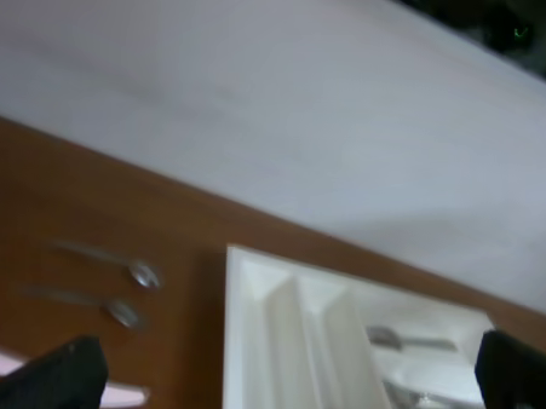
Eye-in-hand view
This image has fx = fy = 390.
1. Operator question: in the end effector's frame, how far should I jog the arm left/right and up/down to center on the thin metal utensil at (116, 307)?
7.4 in to the left and 7.8 in down.
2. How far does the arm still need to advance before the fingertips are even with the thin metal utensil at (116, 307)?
10.1 in.
